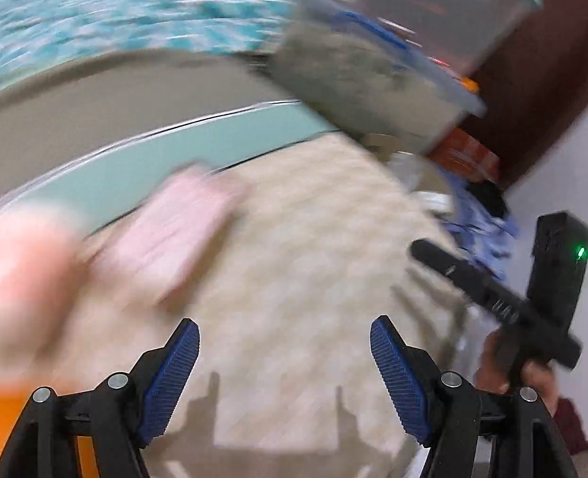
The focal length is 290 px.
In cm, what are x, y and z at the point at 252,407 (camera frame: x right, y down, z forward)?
(-2.5, 10.4, 15.7)

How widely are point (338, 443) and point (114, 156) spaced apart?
304 millimetres

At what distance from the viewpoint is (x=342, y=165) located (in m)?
0.359

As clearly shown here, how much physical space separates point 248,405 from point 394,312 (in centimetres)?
15.7

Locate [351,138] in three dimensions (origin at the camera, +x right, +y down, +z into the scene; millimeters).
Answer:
(124, -219, 597)

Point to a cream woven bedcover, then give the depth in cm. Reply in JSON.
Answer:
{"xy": [294, 265], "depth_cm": 23.6}

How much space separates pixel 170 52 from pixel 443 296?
54.0cm

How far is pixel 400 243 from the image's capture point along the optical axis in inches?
12.35

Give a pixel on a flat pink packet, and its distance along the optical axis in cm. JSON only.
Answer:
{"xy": [181, 226], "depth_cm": 18.4}

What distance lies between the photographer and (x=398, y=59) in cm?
42.9

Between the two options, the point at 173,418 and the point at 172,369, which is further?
the point at 173,418

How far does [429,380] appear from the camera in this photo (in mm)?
72

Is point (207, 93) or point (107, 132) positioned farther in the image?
point (207, 93)

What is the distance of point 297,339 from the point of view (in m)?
0.198

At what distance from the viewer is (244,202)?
0.839 ft

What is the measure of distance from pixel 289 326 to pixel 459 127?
1343 mm

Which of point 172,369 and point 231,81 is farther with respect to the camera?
point 231,81

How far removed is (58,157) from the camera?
0.660ft

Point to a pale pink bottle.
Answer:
[21, 273]

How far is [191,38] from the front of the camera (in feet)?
1.512
